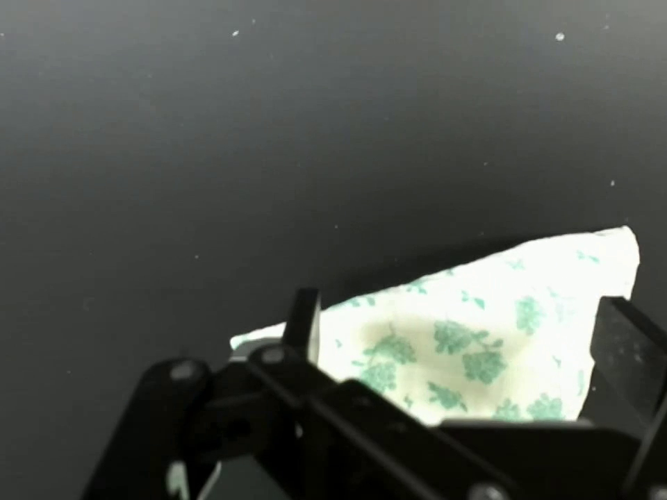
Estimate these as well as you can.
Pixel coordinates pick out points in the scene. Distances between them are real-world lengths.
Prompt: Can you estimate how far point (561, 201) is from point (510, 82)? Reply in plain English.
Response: Point (510, 82) and point (561, 201) are 2.0 inches apart.

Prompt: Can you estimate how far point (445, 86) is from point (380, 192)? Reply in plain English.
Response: Point (380, 192) and point (445, 86) are 1.9 inches apart.

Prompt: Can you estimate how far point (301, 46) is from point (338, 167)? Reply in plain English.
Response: Point (338, 167) and point (301, 46) are 1.9 inches apart.

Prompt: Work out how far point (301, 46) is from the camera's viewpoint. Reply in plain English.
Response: From the viewpoint of this photo, point (301, 46) is 7.8 inches away.

